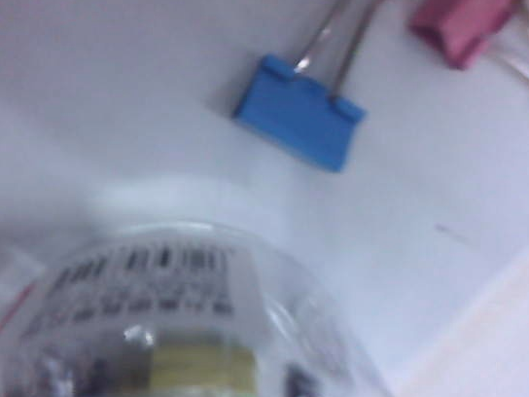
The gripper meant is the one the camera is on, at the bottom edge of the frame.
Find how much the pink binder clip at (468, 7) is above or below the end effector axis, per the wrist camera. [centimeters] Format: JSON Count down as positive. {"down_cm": -7.1}
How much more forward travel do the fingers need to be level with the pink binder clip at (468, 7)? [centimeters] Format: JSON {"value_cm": 3.4}
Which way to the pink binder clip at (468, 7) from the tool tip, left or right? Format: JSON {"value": "right"}
